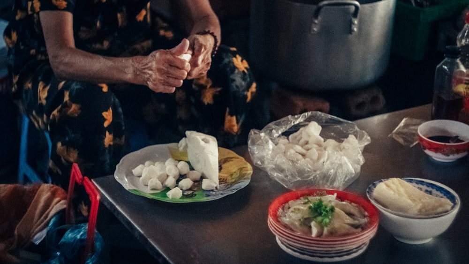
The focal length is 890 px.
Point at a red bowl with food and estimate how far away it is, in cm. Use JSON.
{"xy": [329, 231], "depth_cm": 133.8}
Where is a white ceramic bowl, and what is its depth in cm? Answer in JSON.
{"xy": [419, 223], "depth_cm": 135.3}
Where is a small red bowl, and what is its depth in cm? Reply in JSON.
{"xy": [340, 197], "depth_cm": 144.3}
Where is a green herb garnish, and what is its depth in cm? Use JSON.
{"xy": [321, 212], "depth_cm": 135.3}
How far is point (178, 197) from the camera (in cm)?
149.9
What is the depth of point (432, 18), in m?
2.43
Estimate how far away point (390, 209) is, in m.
1.41
